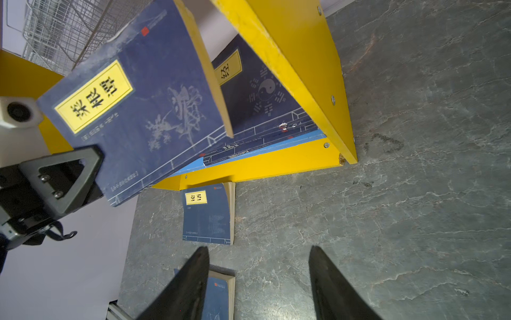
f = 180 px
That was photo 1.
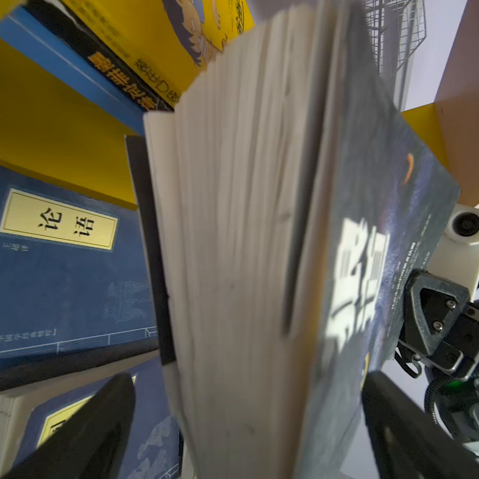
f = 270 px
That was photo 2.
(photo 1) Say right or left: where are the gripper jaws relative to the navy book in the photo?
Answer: right
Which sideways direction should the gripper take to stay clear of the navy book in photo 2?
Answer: right
